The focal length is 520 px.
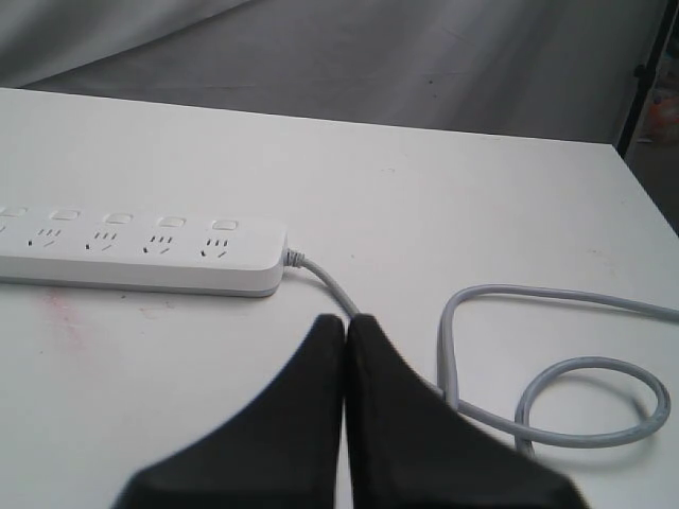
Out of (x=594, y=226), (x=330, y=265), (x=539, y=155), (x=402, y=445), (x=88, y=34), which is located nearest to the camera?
(x=402, y=445)

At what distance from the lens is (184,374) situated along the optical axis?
1.086 feet

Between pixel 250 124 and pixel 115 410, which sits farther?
pixel 250 124

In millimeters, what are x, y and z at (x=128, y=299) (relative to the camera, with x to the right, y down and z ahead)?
(-154, 49, 385)

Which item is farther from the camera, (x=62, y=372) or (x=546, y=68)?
(x=546, y=68)

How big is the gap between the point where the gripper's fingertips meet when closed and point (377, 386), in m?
0.04

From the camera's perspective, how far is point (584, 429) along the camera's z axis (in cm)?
31.6

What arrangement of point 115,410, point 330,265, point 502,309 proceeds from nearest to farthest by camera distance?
1. point 115,410
2. point 502,309
3. point 330,265

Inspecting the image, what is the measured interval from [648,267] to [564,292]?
99 millimetres

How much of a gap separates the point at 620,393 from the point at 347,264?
0.21 meters

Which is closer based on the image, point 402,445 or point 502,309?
point 402,445

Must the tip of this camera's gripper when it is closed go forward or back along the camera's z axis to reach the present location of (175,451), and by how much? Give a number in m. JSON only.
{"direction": "forward", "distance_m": 0.168}

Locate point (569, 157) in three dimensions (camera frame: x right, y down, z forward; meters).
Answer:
(0.278, -0.092, 0.637)

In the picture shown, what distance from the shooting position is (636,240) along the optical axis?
1.616 ft

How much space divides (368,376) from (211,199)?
0.44 m

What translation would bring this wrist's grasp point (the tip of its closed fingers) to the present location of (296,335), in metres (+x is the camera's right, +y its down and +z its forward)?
(-0.031, 0.038, 0.245)

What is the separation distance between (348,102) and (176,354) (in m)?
0.98

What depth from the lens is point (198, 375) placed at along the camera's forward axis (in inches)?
13.03

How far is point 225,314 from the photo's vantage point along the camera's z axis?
0.38 meters

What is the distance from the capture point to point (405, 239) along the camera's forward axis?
1.549 feet

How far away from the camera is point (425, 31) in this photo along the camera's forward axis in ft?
3.74

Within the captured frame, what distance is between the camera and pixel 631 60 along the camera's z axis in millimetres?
1158

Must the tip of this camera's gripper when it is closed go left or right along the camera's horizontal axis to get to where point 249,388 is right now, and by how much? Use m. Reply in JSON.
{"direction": "left", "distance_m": 0.057}

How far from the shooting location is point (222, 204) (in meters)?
0.50

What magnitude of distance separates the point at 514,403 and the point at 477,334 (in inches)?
2.36

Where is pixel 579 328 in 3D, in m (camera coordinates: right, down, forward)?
(0.178, 0.070, 0.389)

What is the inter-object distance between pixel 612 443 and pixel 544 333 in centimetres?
9.4
